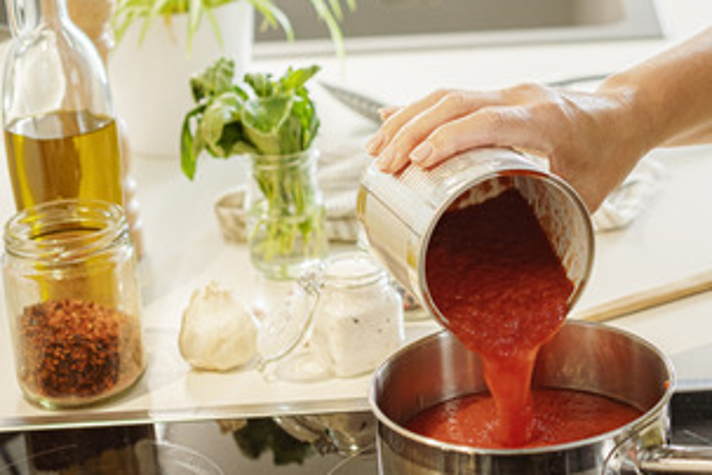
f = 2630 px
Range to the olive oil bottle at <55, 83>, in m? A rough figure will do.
1.75 m

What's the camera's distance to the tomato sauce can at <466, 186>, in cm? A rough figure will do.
151 cm

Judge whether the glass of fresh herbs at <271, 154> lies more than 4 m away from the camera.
no

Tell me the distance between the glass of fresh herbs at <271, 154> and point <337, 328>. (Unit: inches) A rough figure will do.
7 in

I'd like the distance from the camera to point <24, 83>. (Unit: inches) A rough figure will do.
69 in

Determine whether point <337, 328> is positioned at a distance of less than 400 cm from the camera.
yes

